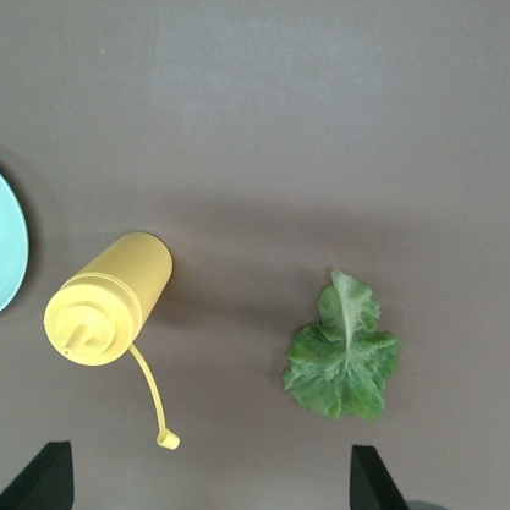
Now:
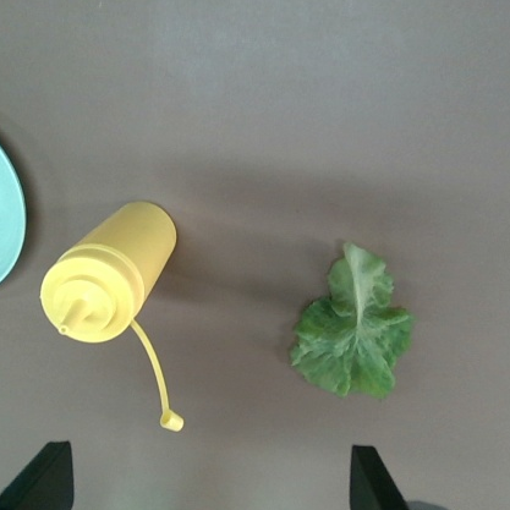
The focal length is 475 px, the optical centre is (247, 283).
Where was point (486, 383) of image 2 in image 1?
[473, 405]
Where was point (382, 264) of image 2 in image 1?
[368, 290]
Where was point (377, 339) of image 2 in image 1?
[366, 363]
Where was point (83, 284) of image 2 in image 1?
[85, 309]
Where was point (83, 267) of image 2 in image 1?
[85, 293]
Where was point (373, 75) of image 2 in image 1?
[356, 114]
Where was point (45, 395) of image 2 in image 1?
[43, 421]
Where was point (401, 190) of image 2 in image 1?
[385, 220]
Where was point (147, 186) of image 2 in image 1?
[145, 218]
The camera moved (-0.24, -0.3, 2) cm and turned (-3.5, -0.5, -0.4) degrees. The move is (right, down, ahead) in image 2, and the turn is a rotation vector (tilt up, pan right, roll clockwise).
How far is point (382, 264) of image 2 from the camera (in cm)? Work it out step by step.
Same point in image 1: (368, 290)
Lens distortion: small
Corrected for the turn = (368, 290) rotated by (3.5, 0.5, 0.4) degrees = (373, 262)
Disparity in x = 373 - 382 = -9 px, too small to triangulate
Depth by eye: about 43.4 cm
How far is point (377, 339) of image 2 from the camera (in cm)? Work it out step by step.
Same point in image 1: (366, 363)
Lens distortion: small
Corrected for the turn = (366, 363) rotated by (3.5, 0.5, 0.4) degrees = (369, 334)
Disparity in x = 369 - 377 = -8 px, too small to triangulate
Depth by eye: about 47.3 cm
